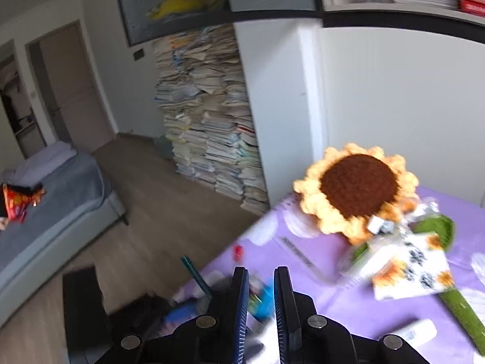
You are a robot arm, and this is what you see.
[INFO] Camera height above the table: 283 millimetres
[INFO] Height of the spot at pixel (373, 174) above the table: 78 millimetres
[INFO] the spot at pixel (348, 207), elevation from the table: 45 millimetres
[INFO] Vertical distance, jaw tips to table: 174 millimetres
